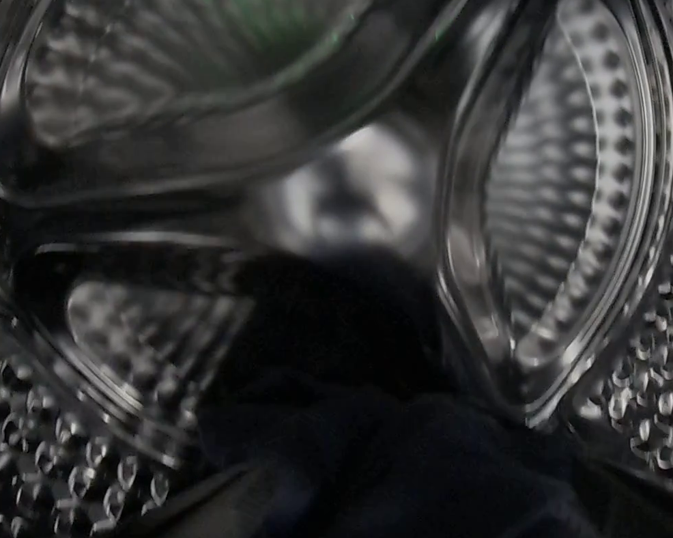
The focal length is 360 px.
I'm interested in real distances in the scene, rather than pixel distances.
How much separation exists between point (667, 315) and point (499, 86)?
0.22 metres

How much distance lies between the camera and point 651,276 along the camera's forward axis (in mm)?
213

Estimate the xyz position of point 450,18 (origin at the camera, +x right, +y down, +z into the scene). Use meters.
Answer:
(0.049, -0.123, 0.145)

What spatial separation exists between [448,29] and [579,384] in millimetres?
281

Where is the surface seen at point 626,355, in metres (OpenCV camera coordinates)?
(0.232, 0.071, 0.221)

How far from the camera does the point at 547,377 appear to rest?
25.0cm

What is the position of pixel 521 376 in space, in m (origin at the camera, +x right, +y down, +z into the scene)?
(0.145, 0.087, 0.248)

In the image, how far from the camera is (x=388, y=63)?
0.493 ft

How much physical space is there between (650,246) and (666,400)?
0.12 metres

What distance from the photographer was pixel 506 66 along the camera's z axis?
15.7 centimetres

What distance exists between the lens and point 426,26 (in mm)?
145

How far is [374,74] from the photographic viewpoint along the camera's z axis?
0.15 m

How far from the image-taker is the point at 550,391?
0.820 feet

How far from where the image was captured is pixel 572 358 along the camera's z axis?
249 millimetres

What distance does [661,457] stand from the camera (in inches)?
6.51

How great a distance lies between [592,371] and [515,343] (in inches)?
3.25

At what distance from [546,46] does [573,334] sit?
0.22 m

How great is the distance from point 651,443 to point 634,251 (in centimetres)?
15.5
